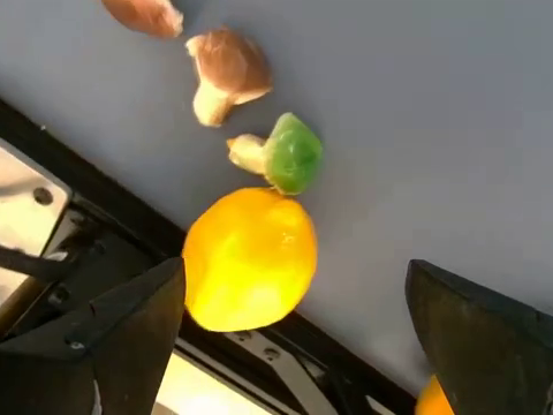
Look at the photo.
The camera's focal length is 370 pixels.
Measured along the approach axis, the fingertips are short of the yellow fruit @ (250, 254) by 0.018 m.
